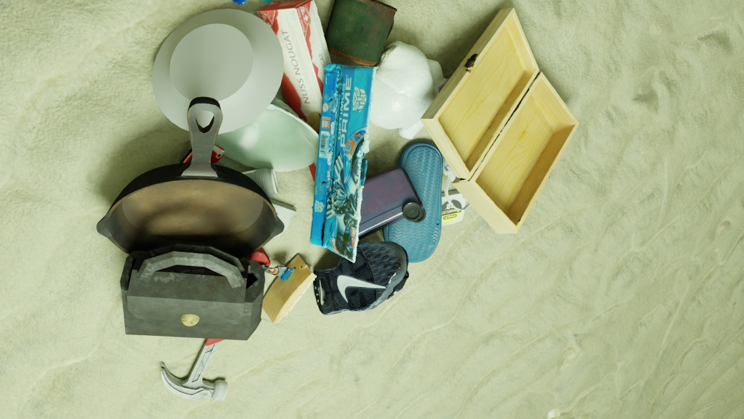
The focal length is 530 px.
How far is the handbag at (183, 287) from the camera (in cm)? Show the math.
Edge pixels: (120, 284), (263, 293)
Actual span across the view ≈ 20.8 cm
Apparent span = √((263 − 120)² + (293 − 284)²) = 143 px
Distance from the camera = focal length × actual span / apparent span = 530 × 20.8 / 143 = 77.1 cm
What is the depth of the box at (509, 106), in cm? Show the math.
Edge pixels: (513, 9), (497, 232)
Actual span across the view ≈ 35.1 cm
Apparent span = √((513 − 497)² + (232 − 9)²) = 224 px
Distance from the camera = focal length × actual span / apparent span = 530 × 35.1 / 224 = 83.0 cm
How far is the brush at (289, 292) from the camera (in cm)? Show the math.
Edge pixels: (307, 265), (266, 314)
Actual span across the view ≈ 11.1 cm
Apparent span = √((307 − 266)² + (314 − 265)²) = 64 px
Distance from the camera = focal length × actual span / apparent span = 530 × 11.1 / 64 = 91.9 cm
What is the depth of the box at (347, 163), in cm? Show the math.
Edge pixels: (351, 66), (335, 253)
Actual span across the view ≈ 24.9 cm
Apparent span = √((351 − 335)² + (253 − 66)²) = 188 px
Distance from the camera = focal length × actual span / apparent span = 530 × 24.9 / 188 = 70.2 cm
